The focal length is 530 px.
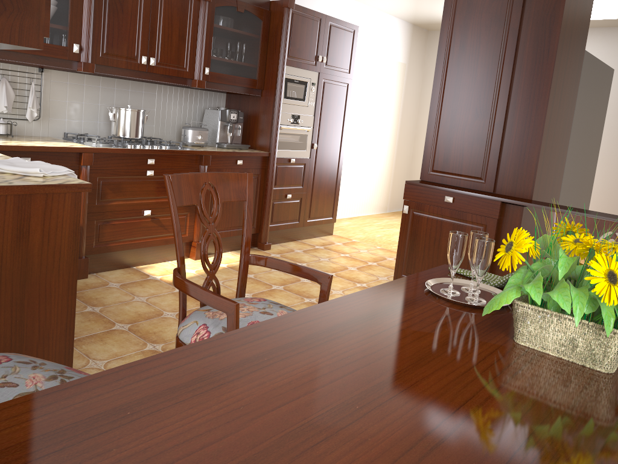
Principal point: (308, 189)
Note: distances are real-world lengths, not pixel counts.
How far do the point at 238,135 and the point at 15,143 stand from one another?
1793 mm

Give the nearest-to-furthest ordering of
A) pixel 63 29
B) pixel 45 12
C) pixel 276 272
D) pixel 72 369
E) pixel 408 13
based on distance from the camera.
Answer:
pixel 72 369, pixel 45 12, pixel 63 29, pixel 276 272, pixel 408 13

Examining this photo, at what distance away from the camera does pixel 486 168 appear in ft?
10.7

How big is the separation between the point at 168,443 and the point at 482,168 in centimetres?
298

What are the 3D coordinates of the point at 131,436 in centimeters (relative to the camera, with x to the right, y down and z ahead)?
(-20, 28, 61)

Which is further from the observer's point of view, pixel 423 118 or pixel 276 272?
pixel 423 118

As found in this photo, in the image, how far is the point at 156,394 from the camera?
0.70 m

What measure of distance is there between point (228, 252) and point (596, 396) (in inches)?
142

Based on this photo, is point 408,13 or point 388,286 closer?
point 388,286

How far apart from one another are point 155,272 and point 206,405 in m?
3.03

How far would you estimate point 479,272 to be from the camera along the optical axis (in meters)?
1.21

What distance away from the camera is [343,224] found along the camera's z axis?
5.97 metres

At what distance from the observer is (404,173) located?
731cm

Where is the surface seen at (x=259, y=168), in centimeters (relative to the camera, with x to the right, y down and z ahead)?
(-40, -17, 434)

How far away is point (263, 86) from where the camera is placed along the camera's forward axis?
438 cm

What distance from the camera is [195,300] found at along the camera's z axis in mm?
3130

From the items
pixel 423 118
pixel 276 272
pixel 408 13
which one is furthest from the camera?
pixel 423 118

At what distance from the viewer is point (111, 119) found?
3.62 metres

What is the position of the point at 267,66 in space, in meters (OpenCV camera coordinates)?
(-0.34, -1.00, 4.35)

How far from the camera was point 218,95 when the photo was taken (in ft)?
15.2

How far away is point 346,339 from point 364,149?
561 centimetres

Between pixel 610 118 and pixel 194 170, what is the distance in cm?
459
